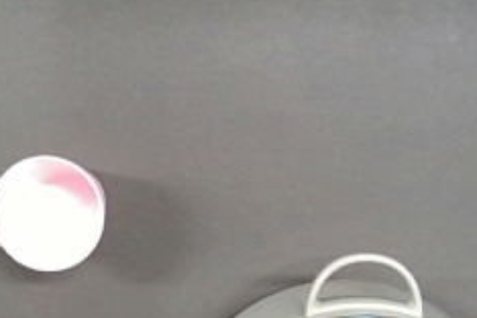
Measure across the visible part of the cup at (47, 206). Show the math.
Physical size ≈ 8.0 cm
Edge pixels: (47, 155), (47, 272)
Apparent size = 272 − 155 = 117 px
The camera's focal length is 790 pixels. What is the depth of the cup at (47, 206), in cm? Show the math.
Depth = focal length × physical size / apparent size = 790 × 8.0 / 117 = 54.0 cm
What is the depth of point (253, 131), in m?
0.595
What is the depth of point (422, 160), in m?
0.593
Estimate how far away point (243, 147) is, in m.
0.597
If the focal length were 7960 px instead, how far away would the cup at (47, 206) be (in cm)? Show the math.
Depth = focal length × physical size / apparent size = 7960 × 8.0 / 117 = 544.3 cm
